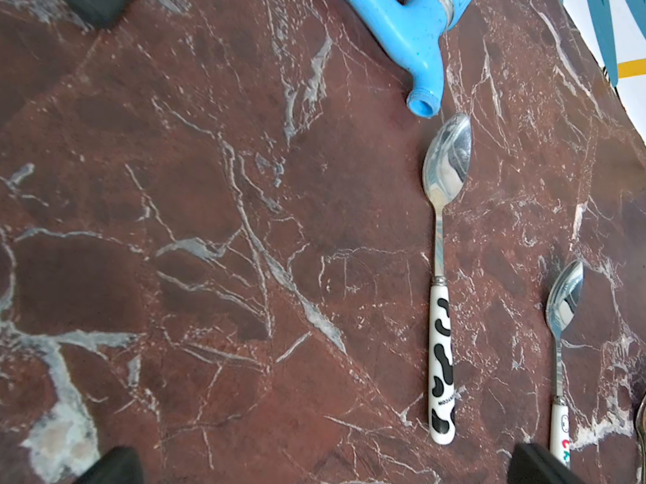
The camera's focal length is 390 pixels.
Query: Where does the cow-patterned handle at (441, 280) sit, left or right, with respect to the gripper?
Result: right
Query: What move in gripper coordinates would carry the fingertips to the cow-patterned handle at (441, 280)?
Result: 7.1 centimetres to the right, 3.9 centimetres down, 13.7 centimetres forward
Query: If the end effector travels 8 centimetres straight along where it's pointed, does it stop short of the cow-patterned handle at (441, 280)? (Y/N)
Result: Y
